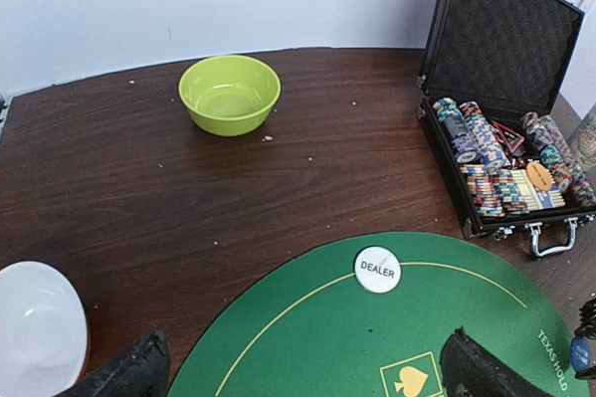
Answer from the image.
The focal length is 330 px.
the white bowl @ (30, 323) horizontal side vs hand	left
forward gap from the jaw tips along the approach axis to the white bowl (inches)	3
